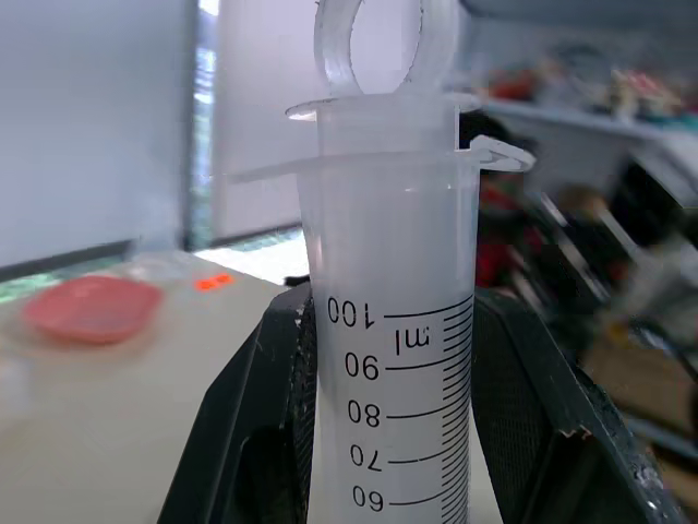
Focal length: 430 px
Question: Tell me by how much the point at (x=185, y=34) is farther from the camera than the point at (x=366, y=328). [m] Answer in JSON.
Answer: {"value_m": 0.798}

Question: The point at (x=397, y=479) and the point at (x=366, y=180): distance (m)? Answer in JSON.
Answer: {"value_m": 0.059}

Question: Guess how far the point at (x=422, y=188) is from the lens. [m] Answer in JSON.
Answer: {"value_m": 0.073}

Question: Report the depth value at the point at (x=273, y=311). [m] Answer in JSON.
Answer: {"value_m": 0.082}

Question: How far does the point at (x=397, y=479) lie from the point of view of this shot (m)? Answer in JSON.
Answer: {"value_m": 0.086}

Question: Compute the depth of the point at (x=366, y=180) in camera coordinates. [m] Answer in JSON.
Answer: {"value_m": 0.073}

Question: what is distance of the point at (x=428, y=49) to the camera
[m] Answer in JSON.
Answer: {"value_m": 0.078}

